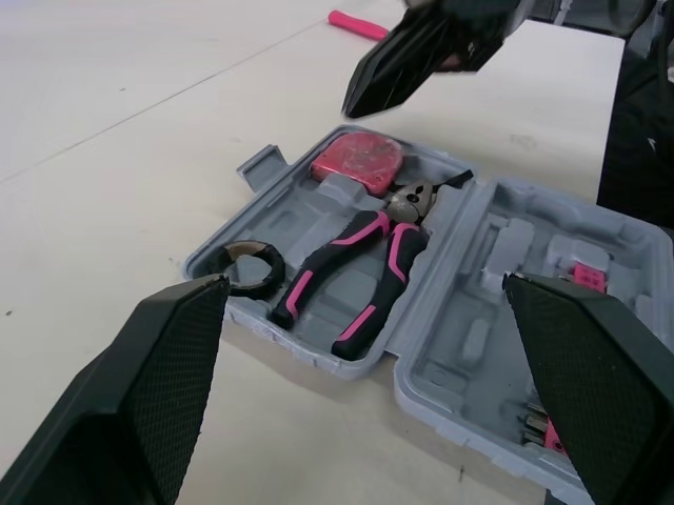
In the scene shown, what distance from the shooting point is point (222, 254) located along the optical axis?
0.789 feet

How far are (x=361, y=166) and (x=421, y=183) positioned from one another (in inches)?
1.80

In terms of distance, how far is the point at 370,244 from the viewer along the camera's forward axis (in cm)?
26.0

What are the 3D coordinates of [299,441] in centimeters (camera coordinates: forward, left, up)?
(18.5, 1.5, -8.4)

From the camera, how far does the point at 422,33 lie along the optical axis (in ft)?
0.689

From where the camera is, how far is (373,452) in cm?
18.2

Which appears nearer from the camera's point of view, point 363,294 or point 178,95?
point 363,294

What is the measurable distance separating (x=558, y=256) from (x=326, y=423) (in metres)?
0.173

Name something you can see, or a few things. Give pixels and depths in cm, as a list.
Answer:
- red tape measure (359,158): 31.2 cm

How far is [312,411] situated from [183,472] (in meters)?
0.126

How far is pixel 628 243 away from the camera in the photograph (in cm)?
27.2

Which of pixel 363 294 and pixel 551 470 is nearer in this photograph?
pixel 551 470

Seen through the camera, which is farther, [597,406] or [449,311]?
[449,311]

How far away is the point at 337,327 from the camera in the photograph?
22.1cm

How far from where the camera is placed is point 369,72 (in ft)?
0.686

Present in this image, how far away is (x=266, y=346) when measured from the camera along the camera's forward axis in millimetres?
219

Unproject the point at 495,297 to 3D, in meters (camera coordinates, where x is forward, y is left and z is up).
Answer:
(0.235, -0.092, -0.025)

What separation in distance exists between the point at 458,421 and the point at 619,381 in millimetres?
121
